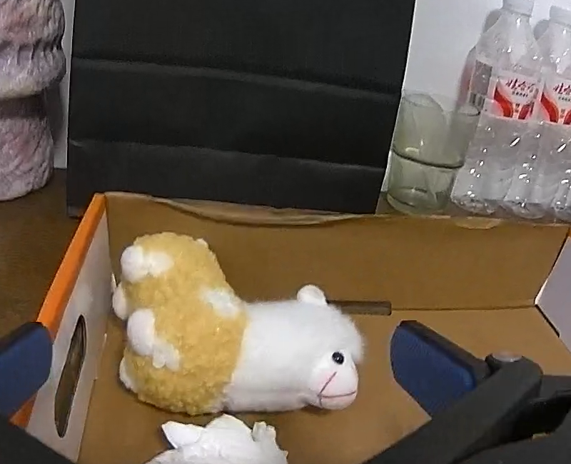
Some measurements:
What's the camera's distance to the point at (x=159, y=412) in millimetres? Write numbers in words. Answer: two hundred fifty millimetres
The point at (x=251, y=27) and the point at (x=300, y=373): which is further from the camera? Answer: the point at (x=251, y=27)
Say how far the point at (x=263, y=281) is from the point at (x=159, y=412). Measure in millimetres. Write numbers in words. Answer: one hundred thirteen millimetres
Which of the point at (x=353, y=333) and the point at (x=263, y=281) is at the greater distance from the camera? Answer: the point at (x=263, y=281)
